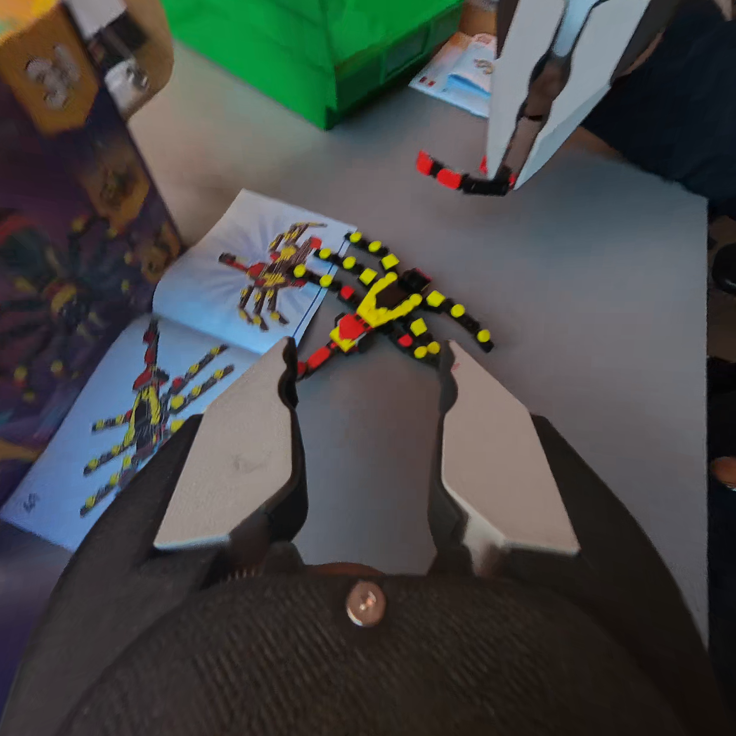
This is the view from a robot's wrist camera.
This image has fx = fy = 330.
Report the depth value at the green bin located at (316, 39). 24.7cm
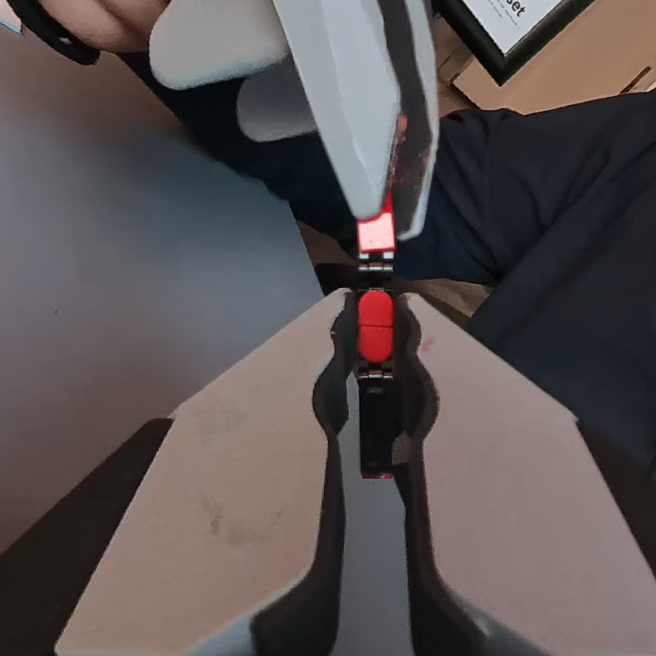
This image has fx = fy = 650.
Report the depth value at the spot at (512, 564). 7.1cm
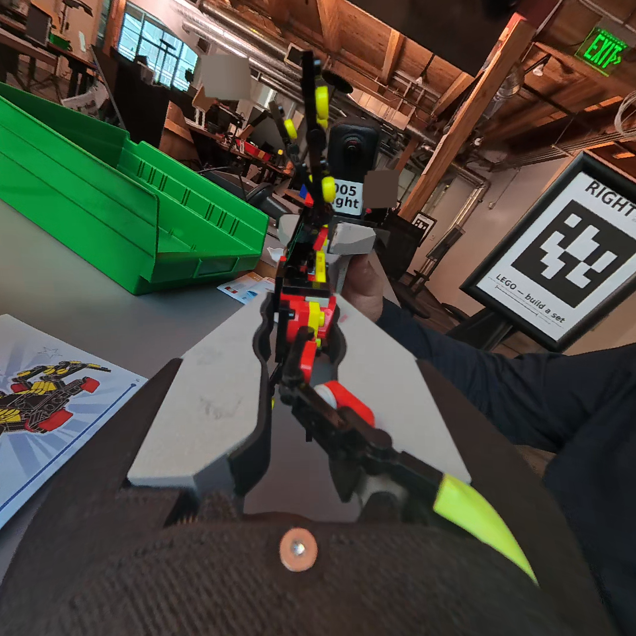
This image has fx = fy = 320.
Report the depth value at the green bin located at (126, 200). 27.1cm
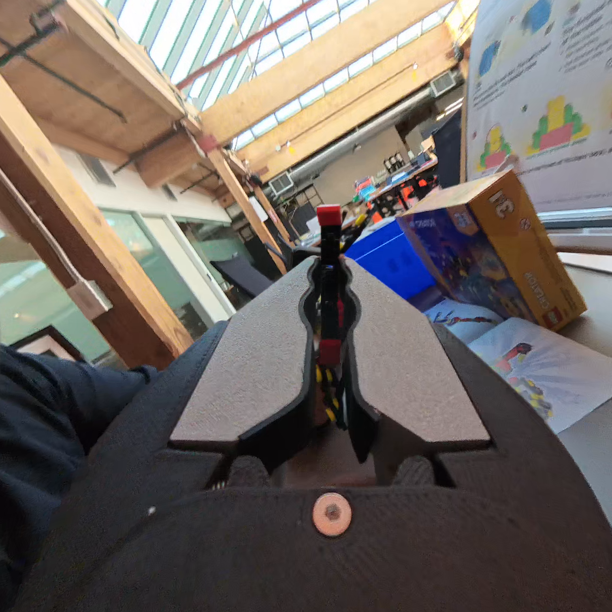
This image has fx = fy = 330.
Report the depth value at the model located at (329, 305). 14.1cm
